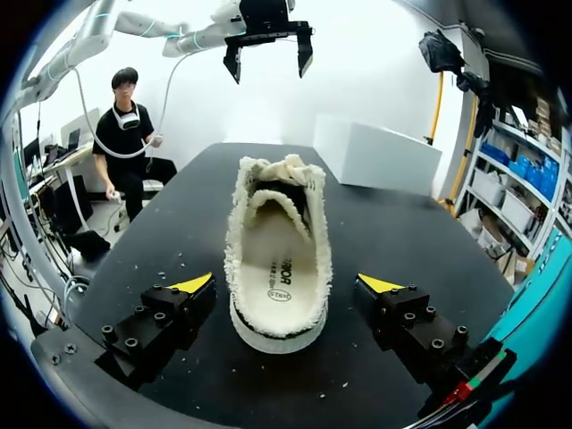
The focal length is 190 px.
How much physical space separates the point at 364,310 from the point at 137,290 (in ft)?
0.650

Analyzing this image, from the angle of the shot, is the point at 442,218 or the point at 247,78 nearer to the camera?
the point at 442,218

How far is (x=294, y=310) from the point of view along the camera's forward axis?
116mm

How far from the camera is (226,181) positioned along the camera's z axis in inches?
14.16

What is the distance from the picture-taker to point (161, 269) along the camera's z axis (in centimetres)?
16.2

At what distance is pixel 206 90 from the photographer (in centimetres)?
112.7

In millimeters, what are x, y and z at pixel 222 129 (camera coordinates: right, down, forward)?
(-511, -657, 1329)

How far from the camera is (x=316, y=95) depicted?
1.238 m

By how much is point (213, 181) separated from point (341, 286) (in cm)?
30.5

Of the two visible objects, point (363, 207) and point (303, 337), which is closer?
point (303, 337)

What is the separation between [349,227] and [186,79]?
1569mm

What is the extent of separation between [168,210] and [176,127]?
1419 millimetres

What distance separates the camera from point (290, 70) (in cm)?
110.6

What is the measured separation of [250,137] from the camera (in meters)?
1.404

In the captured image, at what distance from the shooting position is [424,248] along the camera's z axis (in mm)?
237

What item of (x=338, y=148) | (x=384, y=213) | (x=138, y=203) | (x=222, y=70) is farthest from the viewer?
(x=222, y=70)

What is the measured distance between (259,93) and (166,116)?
79.9cm

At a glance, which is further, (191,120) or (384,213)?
(191,120)

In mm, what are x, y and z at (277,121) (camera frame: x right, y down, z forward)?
(-80, -705, 1355)

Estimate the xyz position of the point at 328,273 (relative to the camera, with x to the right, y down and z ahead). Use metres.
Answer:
(0.028, 0.042, 0.125)

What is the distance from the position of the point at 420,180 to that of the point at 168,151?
1733 mm

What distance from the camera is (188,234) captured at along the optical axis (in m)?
0.216

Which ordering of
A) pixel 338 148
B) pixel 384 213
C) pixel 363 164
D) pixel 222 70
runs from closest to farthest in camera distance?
1. pixel 384 213
2. pixel 363 164
3. pixel 338 148
4. pixel 222 70
